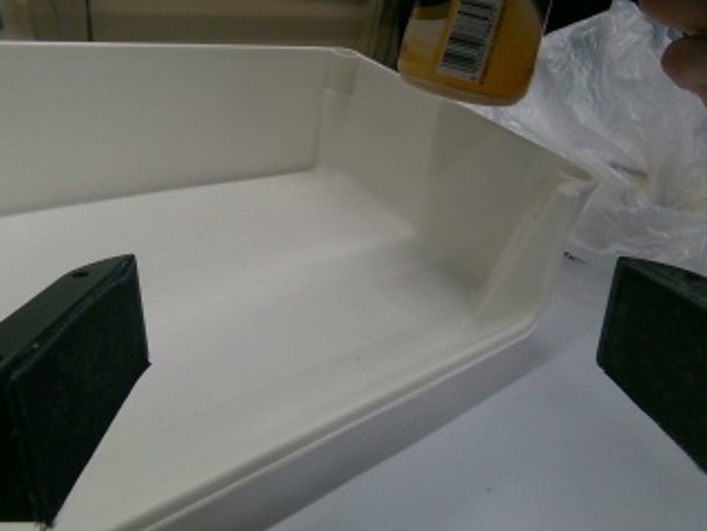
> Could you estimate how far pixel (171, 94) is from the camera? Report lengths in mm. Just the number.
263
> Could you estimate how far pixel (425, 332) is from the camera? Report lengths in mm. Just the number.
231
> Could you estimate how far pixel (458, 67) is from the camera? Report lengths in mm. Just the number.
207
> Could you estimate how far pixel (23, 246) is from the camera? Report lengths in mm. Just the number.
224
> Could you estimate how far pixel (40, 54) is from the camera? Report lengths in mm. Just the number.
219
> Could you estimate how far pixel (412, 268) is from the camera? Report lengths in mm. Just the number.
270
